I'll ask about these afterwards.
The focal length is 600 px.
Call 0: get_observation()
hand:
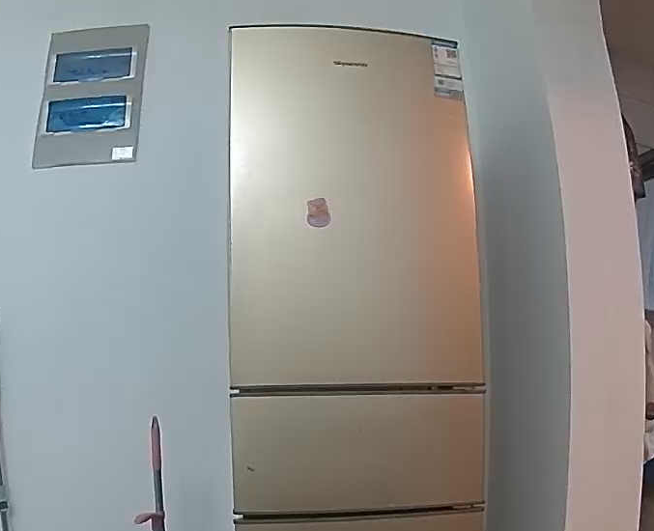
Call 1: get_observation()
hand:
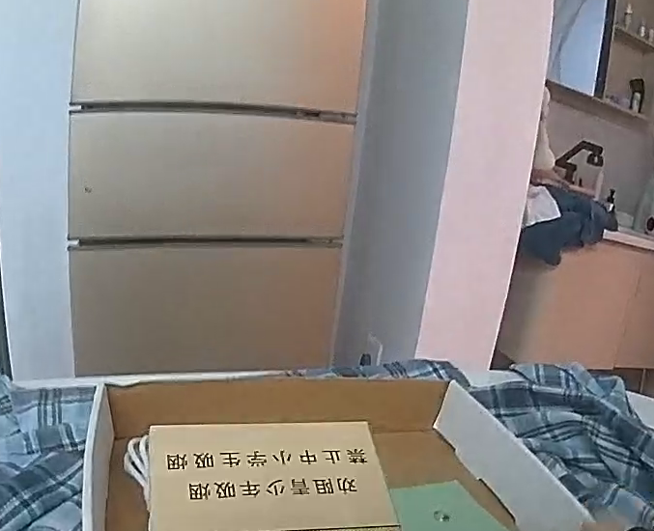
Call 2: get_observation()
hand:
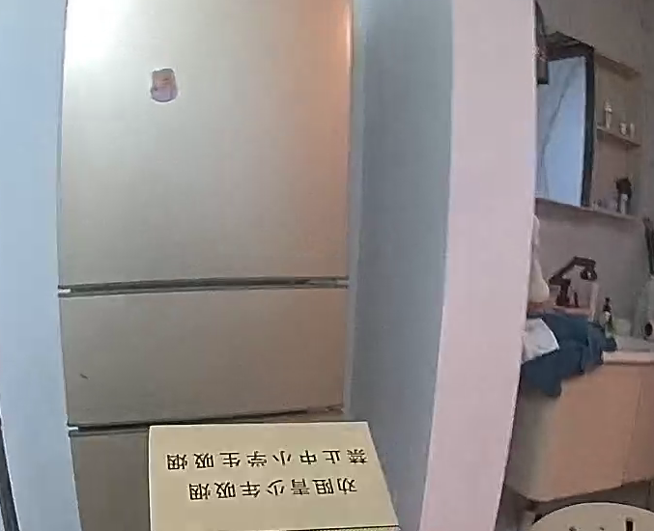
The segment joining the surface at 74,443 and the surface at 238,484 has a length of 98 centimeters.
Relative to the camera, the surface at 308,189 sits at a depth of 109 centimeters.
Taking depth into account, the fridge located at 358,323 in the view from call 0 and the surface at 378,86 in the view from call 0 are 54 centimeters apart.
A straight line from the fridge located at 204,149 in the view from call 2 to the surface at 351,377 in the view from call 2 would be 93 centimeters long.
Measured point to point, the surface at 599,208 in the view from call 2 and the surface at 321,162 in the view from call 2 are 128 centimeters apart.
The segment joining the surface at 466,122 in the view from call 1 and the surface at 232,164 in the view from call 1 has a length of 55 centimeters.
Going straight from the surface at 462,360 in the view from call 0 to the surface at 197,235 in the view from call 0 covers 86 centimeters.
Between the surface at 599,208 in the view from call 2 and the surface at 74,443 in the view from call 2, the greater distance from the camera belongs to the surface at 599,208 in the view from call 2.
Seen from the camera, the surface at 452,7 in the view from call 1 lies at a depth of 130 centimeters.
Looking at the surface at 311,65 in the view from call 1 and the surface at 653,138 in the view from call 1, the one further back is the surface at 653,138 in the view from call 1.
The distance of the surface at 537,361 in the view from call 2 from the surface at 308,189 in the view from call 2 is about 73 centimeters.
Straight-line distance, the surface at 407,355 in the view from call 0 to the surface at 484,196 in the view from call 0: 87 centimeters.
